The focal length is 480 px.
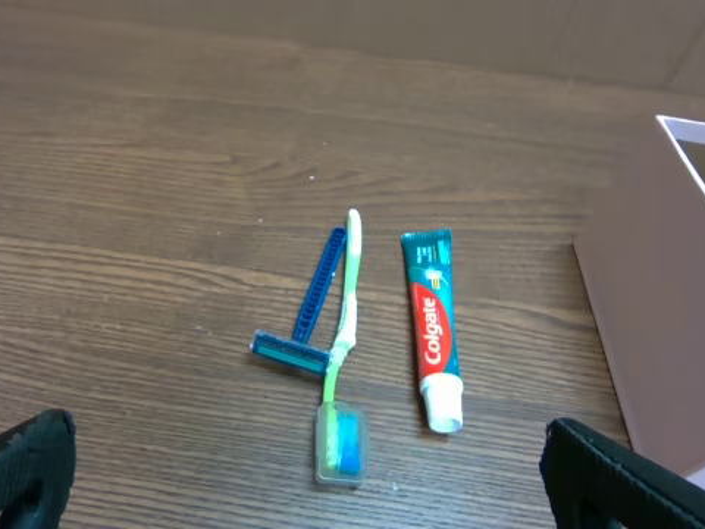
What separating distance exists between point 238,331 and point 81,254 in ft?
0.385

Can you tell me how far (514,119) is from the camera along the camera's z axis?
0.496 metres

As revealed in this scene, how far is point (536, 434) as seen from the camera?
0.252 metres

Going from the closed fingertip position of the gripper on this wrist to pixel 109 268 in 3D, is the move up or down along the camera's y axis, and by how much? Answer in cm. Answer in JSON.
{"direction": "up", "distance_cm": 3.2}

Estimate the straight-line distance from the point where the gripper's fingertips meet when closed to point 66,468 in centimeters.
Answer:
4.8

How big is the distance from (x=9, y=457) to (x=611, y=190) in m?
0.348

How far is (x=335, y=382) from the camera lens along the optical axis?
25.0 cm

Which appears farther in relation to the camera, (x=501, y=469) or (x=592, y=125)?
(x=592, y=125)

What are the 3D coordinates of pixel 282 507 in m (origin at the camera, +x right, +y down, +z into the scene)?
(-0.031, 0.107, 0.206)

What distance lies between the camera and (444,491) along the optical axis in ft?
0.735

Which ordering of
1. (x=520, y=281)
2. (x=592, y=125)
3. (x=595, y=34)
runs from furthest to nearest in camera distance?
1. (x=595, y=34)
2. (x=592, y=125)
3. (x=520, y=281)

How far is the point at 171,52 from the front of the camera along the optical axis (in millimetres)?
503

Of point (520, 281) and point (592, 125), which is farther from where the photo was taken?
point (592, 125)

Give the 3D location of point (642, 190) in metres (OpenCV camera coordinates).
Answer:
(0.168, -0.043, 0.290)

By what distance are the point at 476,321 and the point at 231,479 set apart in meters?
0.170

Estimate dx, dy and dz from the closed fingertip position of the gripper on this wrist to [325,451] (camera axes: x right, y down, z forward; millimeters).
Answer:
(-4, 49, 117)

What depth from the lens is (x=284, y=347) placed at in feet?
0.811

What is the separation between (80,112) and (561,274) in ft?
1.355

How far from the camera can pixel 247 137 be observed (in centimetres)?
40.6

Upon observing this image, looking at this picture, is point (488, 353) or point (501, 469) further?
point (488, 353)

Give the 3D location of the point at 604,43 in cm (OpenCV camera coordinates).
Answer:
(28.1, -24.8, 55.6)

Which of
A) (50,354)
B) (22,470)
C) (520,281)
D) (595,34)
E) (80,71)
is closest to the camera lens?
(22,470)

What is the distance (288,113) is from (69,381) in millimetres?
304

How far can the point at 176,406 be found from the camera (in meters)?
0.230

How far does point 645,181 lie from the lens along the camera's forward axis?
289mm

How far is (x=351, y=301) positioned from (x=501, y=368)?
0.094 metres

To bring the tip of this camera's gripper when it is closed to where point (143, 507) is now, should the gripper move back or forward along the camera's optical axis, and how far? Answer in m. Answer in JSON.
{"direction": "forward", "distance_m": 0.102}
